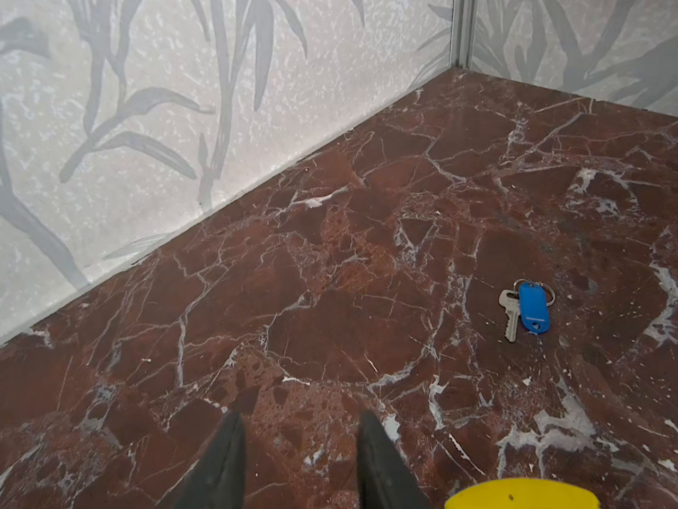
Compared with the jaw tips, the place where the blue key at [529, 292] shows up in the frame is higher.
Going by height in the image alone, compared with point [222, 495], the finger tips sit higher.
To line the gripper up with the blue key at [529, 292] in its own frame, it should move 8.8 in to the right and 4.6 in down.
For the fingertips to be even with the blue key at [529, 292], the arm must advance 8.5 in.
